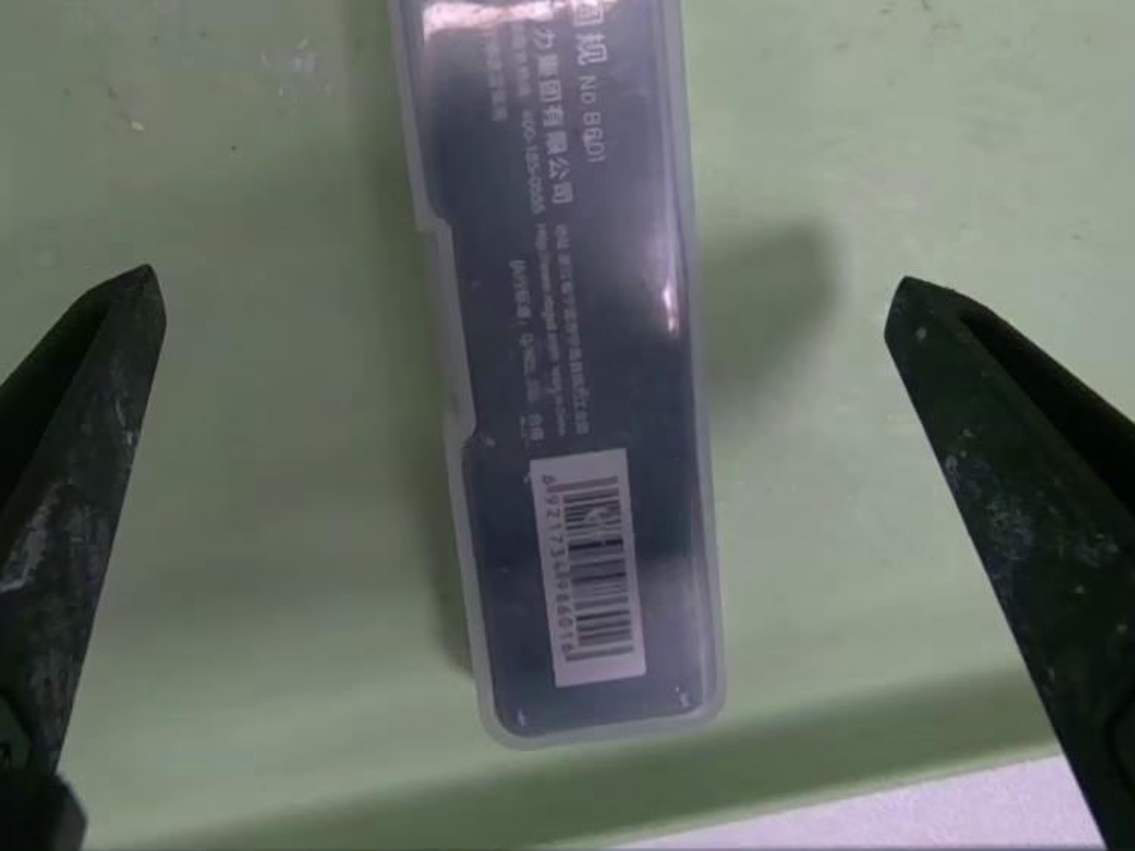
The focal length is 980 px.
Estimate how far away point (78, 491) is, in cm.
9.2
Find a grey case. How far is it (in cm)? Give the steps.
Position in the image: (553, 282)
Edges: (437, 276), (694, 254)
Size in the image = √((694 - 437)² + (276 - 254)²) = 258 px
True size ≈ 3.4 cm
Distance = focal length × true size / size in the image = 980 × 3.4 / 258 = 12.9 cm
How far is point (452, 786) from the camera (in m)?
0.158
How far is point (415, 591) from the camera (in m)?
0.151
